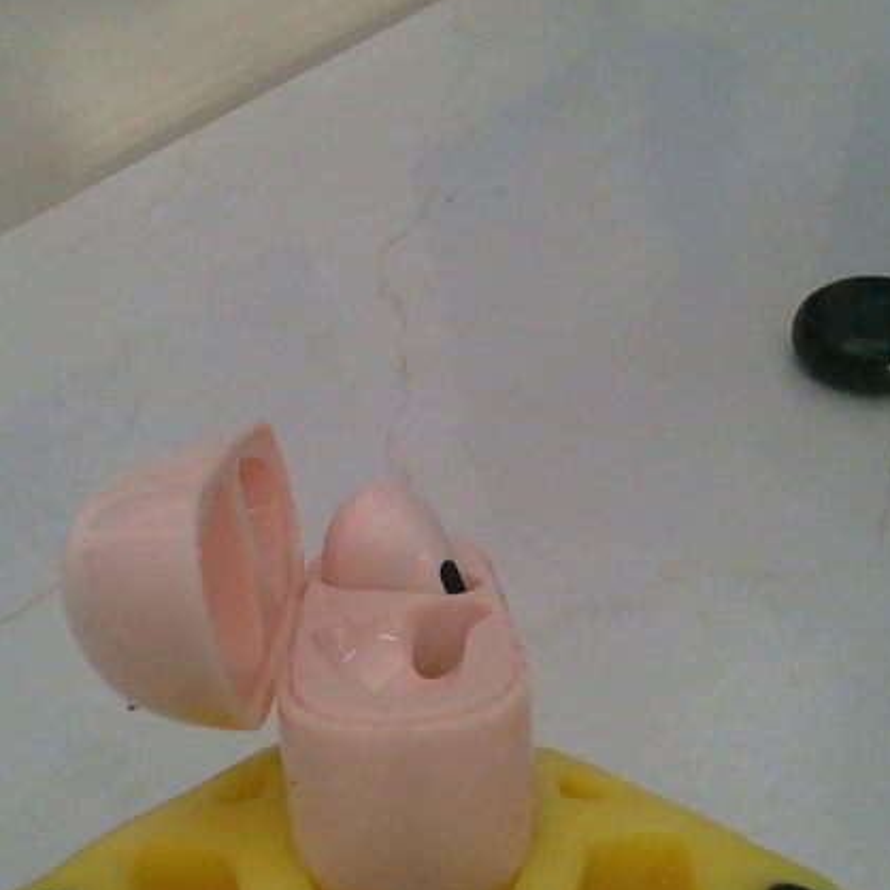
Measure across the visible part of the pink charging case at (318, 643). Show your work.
True size: about 4.8 cm
Opposite edges: (154, 462), (520, 866)
Apparent size = sqrt((520 - 154)^2 + (866 - 462)^2) = 545 px
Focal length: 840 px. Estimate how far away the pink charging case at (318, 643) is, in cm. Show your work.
Depth = focal length * true size / apparent size = 840 * 4.8 / 545 = 7.4 cm
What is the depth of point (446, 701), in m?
0.065
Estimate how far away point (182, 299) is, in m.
0.408
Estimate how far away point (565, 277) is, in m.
0.359
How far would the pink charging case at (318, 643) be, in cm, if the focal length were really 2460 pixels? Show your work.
Depth = focal length * true size / apparent size = 2460 * 4.8 / 545 = 21.7 cm
